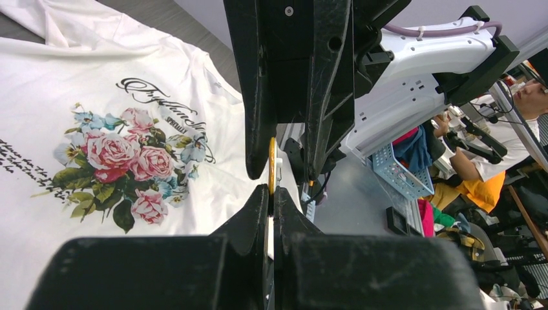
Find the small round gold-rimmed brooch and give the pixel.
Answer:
(272, 165)

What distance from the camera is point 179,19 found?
68.6 cm

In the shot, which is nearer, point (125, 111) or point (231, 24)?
point (231, 24)

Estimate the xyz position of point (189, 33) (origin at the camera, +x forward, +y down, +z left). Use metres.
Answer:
(0.679, -0.298, 0.208)

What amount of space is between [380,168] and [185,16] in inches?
28.38

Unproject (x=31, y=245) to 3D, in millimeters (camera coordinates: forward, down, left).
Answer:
(299, 97, 263)

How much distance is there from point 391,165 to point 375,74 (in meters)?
0.62

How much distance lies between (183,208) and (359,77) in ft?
1.03

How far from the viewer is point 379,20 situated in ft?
0.90

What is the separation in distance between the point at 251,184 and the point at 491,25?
0.44m

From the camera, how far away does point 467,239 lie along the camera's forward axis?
1.28m

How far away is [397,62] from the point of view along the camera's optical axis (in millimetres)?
331

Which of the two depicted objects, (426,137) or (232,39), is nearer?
(232,39)

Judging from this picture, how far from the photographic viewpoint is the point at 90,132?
0.40 m

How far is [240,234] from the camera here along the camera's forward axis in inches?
3.13

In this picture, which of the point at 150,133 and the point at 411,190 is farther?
the point at 411,190

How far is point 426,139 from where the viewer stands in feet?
3.27

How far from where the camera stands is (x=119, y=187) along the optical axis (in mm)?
385
